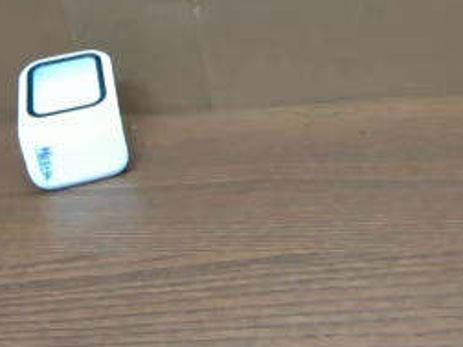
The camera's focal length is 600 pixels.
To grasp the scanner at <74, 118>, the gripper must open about 90 mm.
